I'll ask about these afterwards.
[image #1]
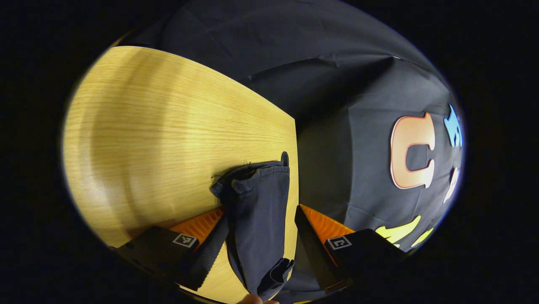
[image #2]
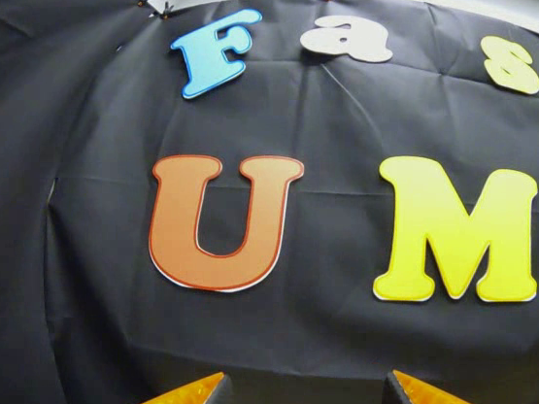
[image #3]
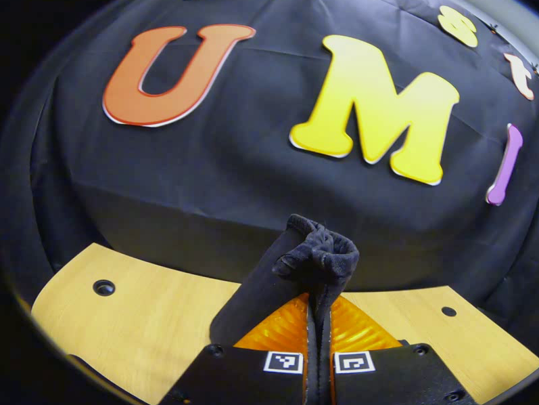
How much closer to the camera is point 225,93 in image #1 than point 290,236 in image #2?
39.6 cm
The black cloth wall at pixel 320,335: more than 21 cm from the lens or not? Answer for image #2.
yes
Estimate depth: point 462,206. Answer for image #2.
roughly 50.1 cm
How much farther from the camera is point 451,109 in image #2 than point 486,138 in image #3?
26.4 cm
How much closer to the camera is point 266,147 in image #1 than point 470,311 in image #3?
8.1 cm
